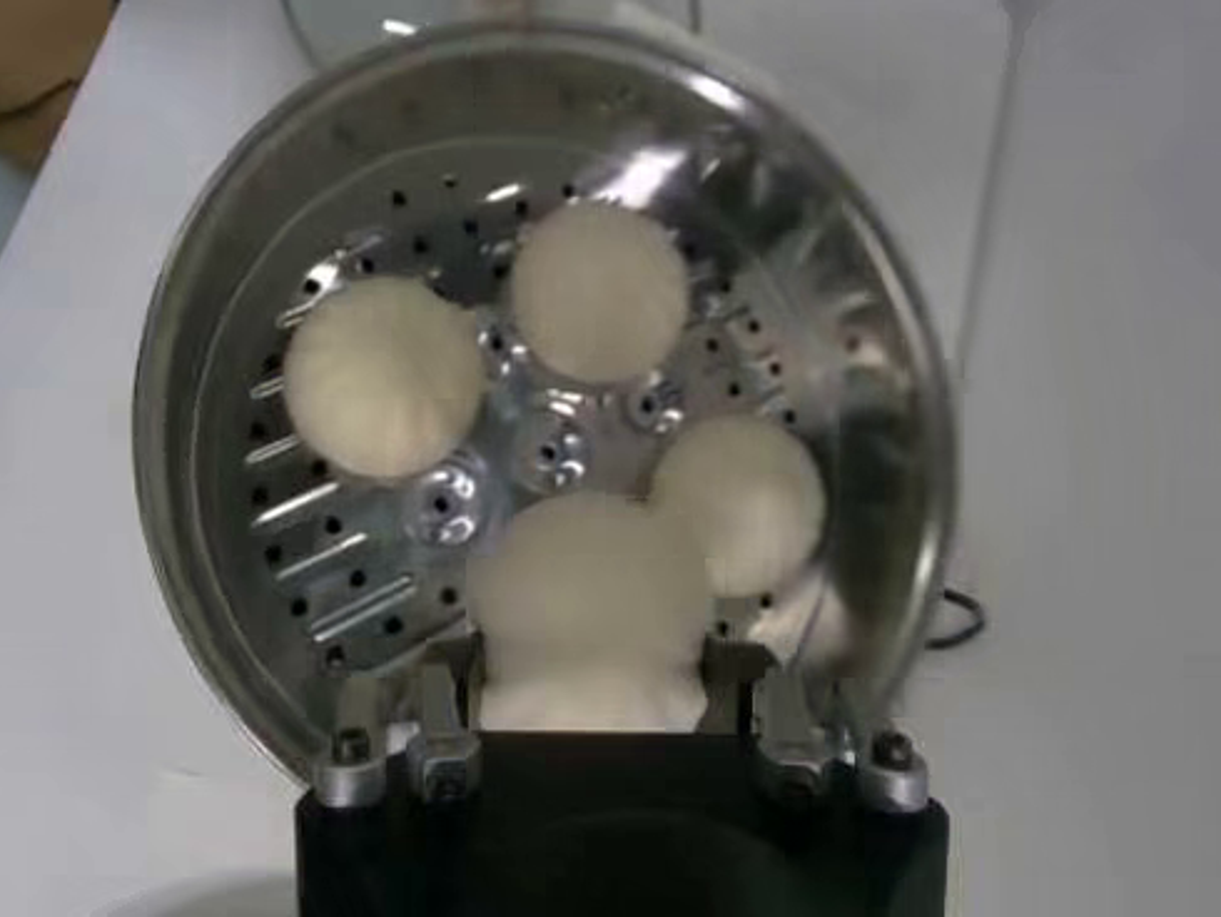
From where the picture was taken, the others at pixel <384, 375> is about 29 centimetres away.
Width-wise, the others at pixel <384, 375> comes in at 7 centimetres.
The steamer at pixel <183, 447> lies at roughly 28 centimetres from the camera.
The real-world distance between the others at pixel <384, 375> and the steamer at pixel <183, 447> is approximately 7 centimetres.
